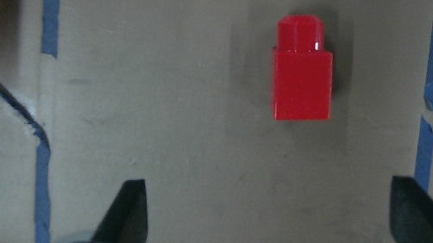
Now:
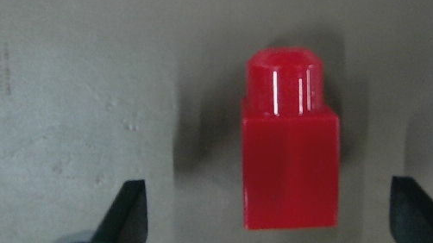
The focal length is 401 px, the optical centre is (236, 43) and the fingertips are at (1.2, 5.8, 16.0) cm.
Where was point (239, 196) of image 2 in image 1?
[267, 111]
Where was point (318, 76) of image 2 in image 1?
[321, 31]
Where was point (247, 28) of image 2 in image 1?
[277, 2]
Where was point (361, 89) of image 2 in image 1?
[348, 46]
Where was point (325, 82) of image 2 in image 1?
[325, 37]
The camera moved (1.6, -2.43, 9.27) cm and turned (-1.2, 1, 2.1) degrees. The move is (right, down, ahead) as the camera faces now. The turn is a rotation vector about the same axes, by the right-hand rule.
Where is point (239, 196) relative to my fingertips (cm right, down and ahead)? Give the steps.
Match in image 1: (267, 111)
Lens distortion: small
With the camera's turn undone = (267, 111) rotated by (1.2, -1, -2.1) degrees = (262, 101)
Shift in y = 101 - 196 = -95 px
Pixels from centre = 101 - 43 = 58 px
Depth = (focal length * move down - pixels from centre * move ahead) / shift = (401 * (-2.43) - 58 * 9.27) / (-95) = (-974.43 - 537.66) / (-95) = -1512.09 / (-95) = 15.9 cm
Right of the camera = (x - centre x) * depth / focal length = (239 - 236) * 15.9 / 401 = 0.1 cm
Down from the camera = (y - centre y) * depth / focal length = (196 - 43) * 15.9 / 401 = 6.1 cm
From the fingertips = (right, down, depth) - fingertips = (0.1, 6.1, 15.9) - (1.2, 5.8, 16.0) = (-1.1, 0.3, -0.1) cm
Between the fingers? yes
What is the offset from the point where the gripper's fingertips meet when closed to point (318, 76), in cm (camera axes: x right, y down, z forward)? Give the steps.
Match in image 1: (321, 31)
Lens distortion: small
With the camera's turn undone = (321, 31) rotated by (1.2, -1, -2.1) degrees = (313, 20)
Shift in y = 20 - 76 = -56 px
Pixels from centre = 20 - 43 = -23 px
Depth = (focal length * move down - pixels from centre * move ahead) / shift = (401 * (-2.43) - (-23) * 9.27) / (-56) = (-974.43 - (-213.21)) / (-56) = -761.22 / (-56) = 13.6 cm
Right of the camera = (x - centre x) * depth / focal length = (318 - 236) * 13.6 / 401 = 2.8 cm
Down from the camera = (y - centre y) * depth / focal length = (76 - 43) * 13.6 / 401 = 1.1 cm
From the fingertips = (right, down, depth) - fingertips = (2.8, 1.1, 13.6) - (1.2, 5.8, 16.0) = (1.6, -4.7, -2.4) cm
Between the fingers? no
